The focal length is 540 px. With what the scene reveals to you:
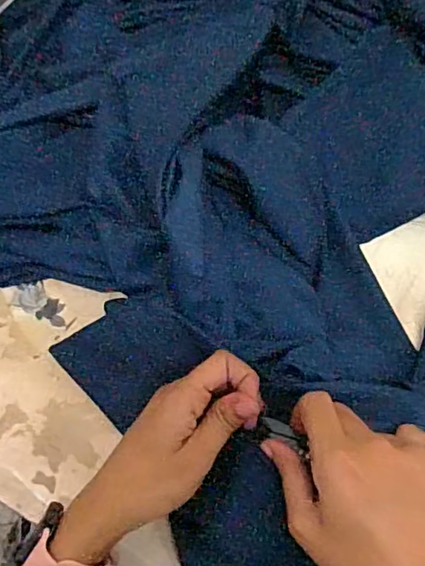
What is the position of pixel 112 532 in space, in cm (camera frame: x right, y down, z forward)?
(-5.9, 14.8, 30.9)

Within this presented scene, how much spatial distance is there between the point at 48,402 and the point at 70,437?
3.3 centimetres

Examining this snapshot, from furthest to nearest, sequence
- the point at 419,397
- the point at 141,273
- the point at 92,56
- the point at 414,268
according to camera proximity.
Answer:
the point at 92,56, the point at 414,268, the point at 141,273, the point at 419,397

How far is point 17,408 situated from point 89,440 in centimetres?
6.2

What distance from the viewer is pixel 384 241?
47.7 cm

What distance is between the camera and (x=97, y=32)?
54.3 cm

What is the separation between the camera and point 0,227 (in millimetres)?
446

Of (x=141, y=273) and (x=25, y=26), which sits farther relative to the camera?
(x=25, y=26)

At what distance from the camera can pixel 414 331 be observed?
42.8 cm

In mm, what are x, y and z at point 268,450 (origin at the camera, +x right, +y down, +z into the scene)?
(35, 107, 337)

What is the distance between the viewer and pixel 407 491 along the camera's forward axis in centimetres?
27.9

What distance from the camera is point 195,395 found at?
329mm

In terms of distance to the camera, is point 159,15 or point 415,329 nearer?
point 415,329

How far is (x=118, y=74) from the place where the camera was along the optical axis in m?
0.499

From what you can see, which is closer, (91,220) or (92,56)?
(91,220)

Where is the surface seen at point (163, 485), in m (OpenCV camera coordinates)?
(-0.030, 0.122, 0.316)

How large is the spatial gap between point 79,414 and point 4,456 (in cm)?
6.1

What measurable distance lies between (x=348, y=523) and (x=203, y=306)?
183 millimetres

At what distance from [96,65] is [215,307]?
26.9cm

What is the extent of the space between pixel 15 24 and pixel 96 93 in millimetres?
159

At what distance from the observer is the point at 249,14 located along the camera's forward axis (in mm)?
515

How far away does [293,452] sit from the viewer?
33.0 cm

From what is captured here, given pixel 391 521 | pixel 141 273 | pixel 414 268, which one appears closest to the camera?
pixel 391 521
